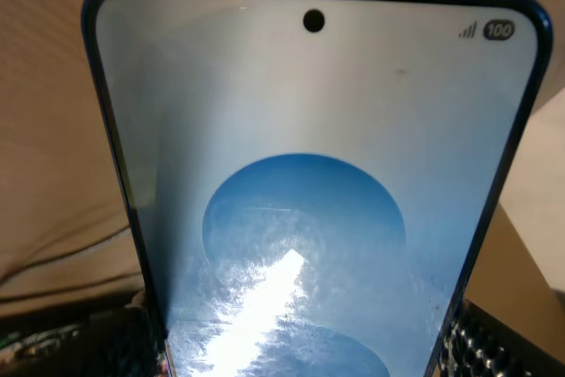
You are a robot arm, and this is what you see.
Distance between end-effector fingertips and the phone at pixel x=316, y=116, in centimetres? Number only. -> 5.7
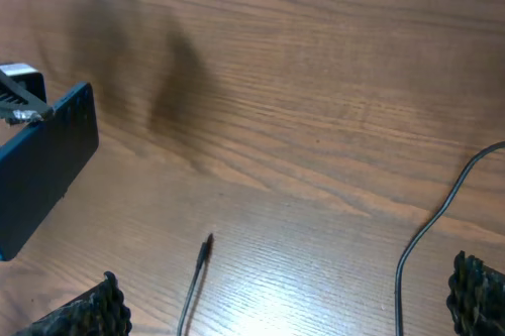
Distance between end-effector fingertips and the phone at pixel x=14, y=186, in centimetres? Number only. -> 22.1
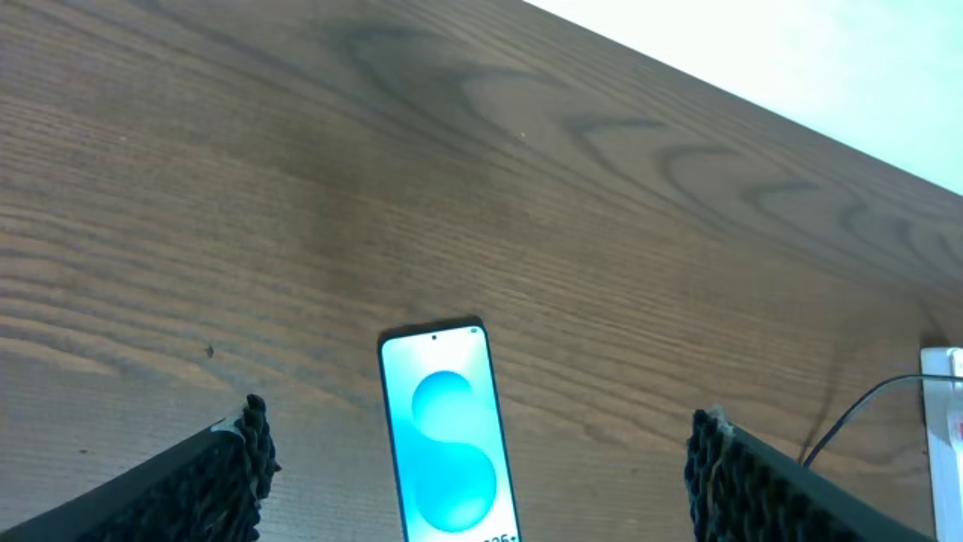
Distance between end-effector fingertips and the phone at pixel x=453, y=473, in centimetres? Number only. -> 23.9
